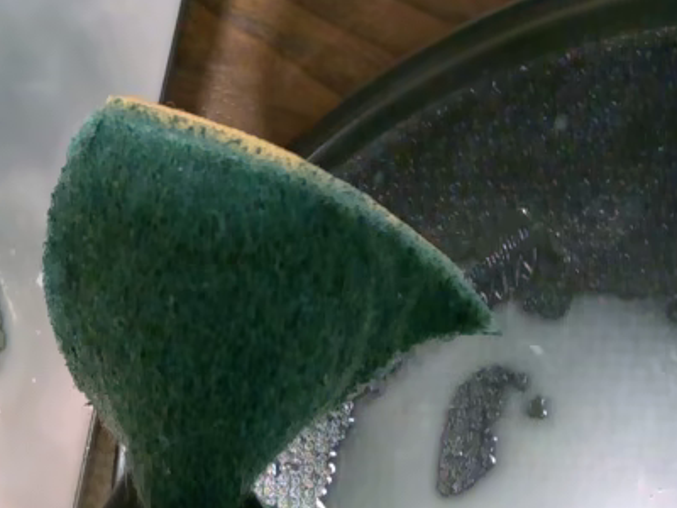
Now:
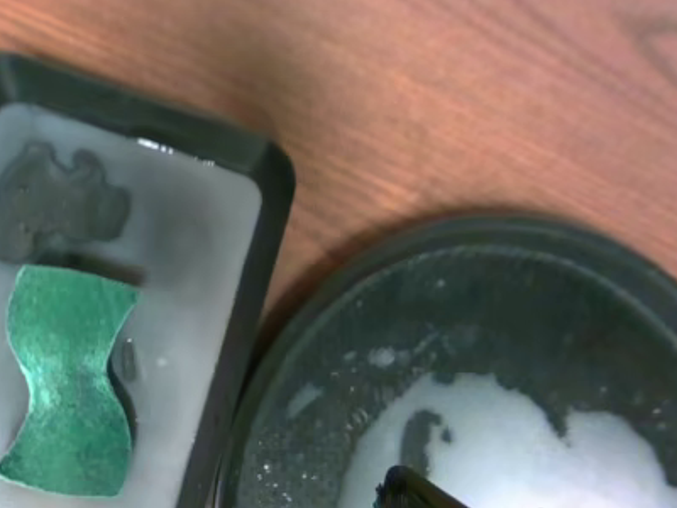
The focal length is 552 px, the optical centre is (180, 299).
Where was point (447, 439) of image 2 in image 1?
[538, 412]
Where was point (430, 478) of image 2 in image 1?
[494, 474]
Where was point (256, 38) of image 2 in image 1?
out of view
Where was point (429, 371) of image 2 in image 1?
[513, 298]
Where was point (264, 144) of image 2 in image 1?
out of view
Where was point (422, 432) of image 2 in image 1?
[488, 403]
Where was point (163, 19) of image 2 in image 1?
out of view
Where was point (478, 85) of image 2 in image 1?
out of view
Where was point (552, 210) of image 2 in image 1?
out of view
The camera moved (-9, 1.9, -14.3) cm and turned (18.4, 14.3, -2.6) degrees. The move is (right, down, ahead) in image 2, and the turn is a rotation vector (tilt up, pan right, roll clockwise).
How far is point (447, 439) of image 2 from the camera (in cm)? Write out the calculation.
Same point in image 1: (538, 412)
Lens distortion: small
Without the rotation = (538, 412) rotated by (-18.4, -14.3, 2.6) degrees = (387, 604)
Disparity in y = 604 - 439 = 165 px
Pixels from centre = 604 - 299 = 305 px
Depth = (focal length · move down - pixels from centre · move ahead) / disparity = (552 · 1.9 - 305 · (-14.3)) / 165 = (1048.8 - (-4361.5)) / 165 = 5410.3 / 165 = 32.8 cm
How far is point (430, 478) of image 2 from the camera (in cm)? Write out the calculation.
Same point in image 1: (494, 474)
Lens distortion: small
Without the rotation = (494, 474) rotated by (-18.4, -14.3, 2.6) degrees = (354, 679)
Disparity in y = 679 - 478 = 201 px
Pixels from centre = 679 - 299 = 380 px
Depth = (focal length · move down - pixels from centre · move ahead) / disparity = (552 · 1.9 - 380 · (-14.3)) / 201 = (1048.8 - (-5434)) / 201 = 6482.8 / 201 = 32.3 cm
